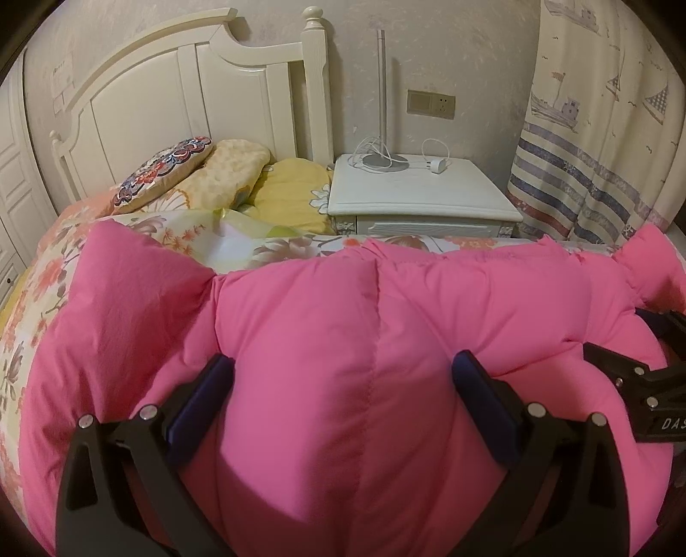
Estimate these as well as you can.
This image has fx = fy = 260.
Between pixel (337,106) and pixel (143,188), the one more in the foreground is pixel (143,188).
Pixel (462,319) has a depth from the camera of eleven centimetres.
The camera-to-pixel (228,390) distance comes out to nine centimetres.
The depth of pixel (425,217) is sixty-one centimetres.
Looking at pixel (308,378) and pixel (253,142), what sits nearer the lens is pixel (308,378).
